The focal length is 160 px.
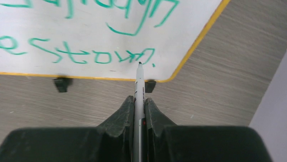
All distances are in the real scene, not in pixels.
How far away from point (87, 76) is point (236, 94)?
294 mm

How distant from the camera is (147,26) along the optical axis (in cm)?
14.7

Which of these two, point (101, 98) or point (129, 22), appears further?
point (101, 98)

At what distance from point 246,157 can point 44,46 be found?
200 millimetres

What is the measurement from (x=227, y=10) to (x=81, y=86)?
291mm

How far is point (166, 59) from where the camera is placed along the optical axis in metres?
0.201

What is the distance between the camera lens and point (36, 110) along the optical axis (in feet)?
0.882

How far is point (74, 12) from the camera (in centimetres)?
13.2

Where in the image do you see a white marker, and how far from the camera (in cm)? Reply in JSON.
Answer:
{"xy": [138, 83], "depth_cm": 15.3}

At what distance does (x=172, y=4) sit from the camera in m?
0.126

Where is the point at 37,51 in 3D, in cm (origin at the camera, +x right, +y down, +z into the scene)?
(-12.3, -3.5, 17.9)

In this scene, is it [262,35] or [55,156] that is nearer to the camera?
[55,156]

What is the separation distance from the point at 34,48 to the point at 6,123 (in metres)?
0.185

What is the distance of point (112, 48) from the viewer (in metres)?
0.178

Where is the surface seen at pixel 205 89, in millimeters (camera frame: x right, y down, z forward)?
(122, 18, 308)

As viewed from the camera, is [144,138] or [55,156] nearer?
[55,156]

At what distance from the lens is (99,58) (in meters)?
0.196

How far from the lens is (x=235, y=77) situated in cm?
31.2
